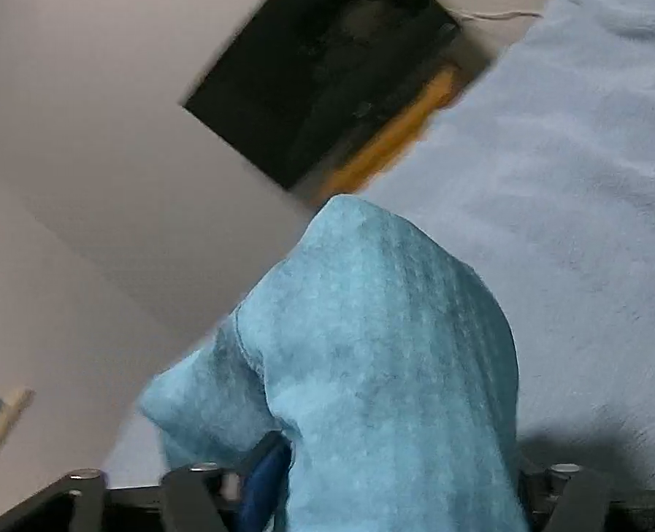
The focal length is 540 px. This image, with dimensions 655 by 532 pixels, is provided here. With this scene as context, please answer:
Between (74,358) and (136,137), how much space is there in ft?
3.105

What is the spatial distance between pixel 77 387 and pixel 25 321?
36.5 cm

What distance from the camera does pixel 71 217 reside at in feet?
7.441

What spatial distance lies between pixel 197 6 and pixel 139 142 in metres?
0.588

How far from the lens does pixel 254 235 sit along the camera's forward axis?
206.5cm

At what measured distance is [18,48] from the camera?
1.920 meters

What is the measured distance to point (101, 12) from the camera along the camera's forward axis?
177.2 cm

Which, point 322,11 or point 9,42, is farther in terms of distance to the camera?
point 9,42

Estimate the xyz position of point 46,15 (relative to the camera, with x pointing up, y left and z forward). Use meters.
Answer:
(1.023, 1.152, 1.819)

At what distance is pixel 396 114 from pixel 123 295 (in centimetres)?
155.1

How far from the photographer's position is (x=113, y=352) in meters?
2.247

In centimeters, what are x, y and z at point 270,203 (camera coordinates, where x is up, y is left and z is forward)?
(22.8, 20.9, 198.2)

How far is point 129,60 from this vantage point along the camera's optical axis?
1.844 metres

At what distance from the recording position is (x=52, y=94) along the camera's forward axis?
199.1 cm

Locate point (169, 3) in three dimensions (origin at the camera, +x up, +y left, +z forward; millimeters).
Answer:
(925, 567, 1698)

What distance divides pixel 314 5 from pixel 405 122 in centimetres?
43.9

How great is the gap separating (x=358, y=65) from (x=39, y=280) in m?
1.658

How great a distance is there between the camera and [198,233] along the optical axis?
212.6 centimetres

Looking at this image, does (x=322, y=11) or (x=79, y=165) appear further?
(x=79, y=165)

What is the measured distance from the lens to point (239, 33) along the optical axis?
1.532 metres
